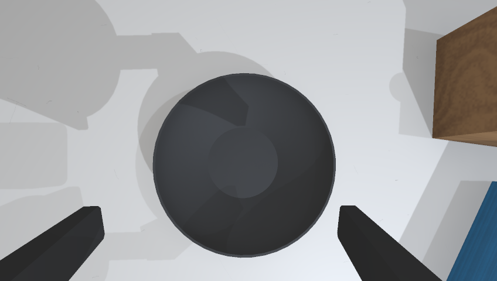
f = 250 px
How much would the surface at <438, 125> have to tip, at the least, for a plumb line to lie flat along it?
Roughly 0 degrees.
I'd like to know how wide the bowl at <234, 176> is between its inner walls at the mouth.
Roughly 11.7 centimeters.
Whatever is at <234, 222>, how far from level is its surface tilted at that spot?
Roughly 42 degrees.
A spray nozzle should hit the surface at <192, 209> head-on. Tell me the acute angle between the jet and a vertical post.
Roughly 47 degrees.
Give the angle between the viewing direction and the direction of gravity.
Roughly 8 degrees.
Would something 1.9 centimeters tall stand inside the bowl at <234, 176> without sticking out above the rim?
Yes.
